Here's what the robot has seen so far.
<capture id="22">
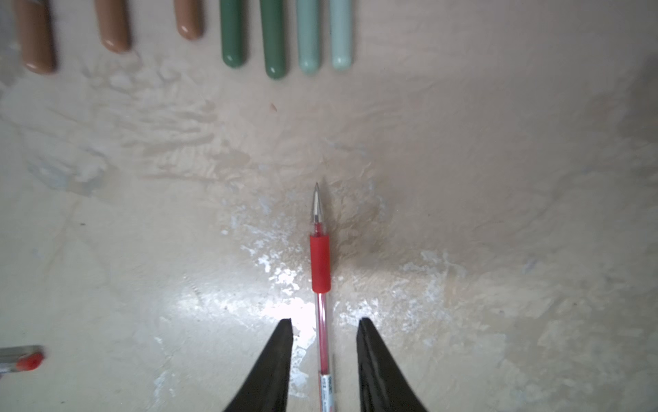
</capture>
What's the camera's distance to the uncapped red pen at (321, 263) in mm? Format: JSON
{"estimate_mm": 123}
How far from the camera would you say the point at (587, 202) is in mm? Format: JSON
{"estimate_mm": 122}
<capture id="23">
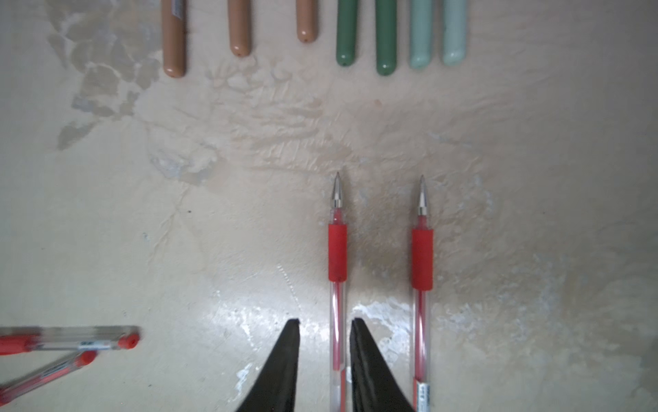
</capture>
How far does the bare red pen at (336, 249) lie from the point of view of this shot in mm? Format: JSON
{"estimate_mm": 126}
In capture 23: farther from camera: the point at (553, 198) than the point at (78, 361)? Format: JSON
{"estimate": false}
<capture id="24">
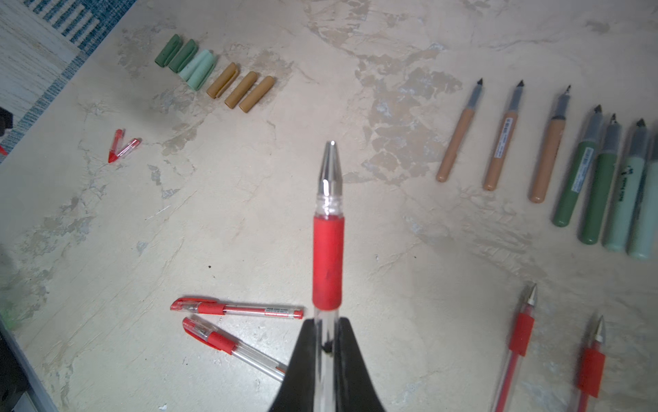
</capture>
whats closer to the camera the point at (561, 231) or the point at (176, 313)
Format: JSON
{"estimate": "point at (561, 231)"}
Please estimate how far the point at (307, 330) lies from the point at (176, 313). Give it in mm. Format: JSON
{"estimate_mm": 249}
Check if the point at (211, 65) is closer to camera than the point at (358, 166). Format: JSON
{"estimate": false}
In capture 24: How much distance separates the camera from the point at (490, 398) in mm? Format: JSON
{"estimate_mm": 184}
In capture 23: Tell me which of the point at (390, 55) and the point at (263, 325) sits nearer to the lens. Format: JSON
{"estimate": "point at (390, 55)"}
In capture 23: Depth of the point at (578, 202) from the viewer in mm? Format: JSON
{"estimate_mm": 114}
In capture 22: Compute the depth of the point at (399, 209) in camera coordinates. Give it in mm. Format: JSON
{"estimate_mm": 126}
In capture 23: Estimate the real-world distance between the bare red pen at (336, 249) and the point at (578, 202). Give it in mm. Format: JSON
{"estimate_mm": 122}
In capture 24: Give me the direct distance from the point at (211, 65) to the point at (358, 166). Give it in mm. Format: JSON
{"estimate_mm": 281}
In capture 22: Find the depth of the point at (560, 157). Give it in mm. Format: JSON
{"estimate_mm": 119}
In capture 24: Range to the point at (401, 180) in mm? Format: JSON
{"estimate_mm": 249}
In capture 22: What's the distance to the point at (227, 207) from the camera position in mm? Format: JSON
{"estimate_mm": 130}
